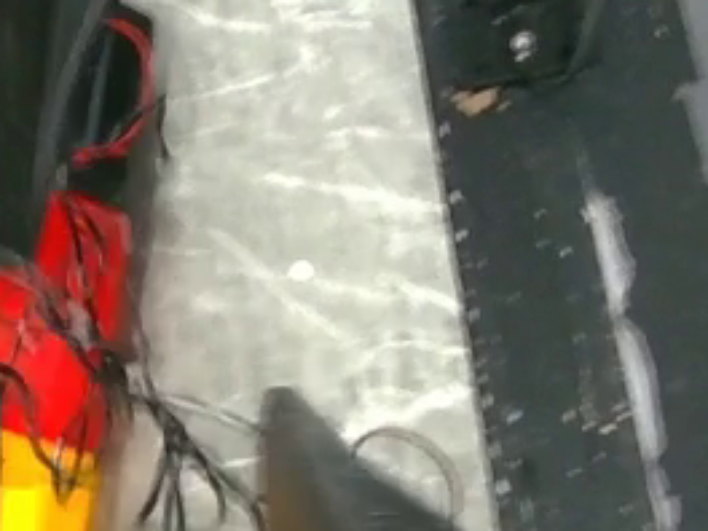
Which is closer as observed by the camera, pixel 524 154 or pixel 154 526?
pixel 154 526

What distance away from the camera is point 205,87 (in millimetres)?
576

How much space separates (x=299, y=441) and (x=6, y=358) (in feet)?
1.438

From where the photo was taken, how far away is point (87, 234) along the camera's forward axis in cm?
49.6

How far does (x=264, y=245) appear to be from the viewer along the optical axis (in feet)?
1.742

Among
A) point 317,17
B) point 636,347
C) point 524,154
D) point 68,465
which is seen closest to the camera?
point 68,465

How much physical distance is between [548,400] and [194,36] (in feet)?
0.923

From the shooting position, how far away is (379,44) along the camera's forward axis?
0.572m

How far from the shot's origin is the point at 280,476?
0.367ft

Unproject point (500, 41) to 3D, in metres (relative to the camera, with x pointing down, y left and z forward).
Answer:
(-0.112, -0.071, 0.549)

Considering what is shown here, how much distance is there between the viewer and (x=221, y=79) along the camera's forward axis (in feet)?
1.893

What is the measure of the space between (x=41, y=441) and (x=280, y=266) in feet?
0.486

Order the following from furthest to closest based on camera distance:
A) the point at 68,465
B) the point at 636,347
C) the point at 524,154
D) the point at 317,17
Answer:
the point at 317,17 → the point at 524,154 → the point at 636,347 → the point at 68,465

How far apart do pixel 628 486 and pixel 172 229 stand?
249mm

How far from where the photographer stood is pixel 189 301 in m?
0.523

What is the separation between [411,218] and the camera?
526mm

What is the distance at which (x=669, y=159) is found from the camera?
51.7 centimetres

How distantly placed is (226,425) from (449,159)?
0.171 metres

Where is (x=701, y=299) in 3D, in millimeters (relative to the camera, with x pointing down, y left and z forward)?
(15, -148, 487)

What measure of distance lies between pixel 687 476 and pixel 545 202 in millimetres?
139

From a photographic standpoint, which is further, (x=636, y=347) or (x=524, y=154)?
(x=524, y=154)

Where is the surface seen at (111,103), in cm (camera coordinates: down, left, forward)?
(-8.3, 12.4, 52.8)
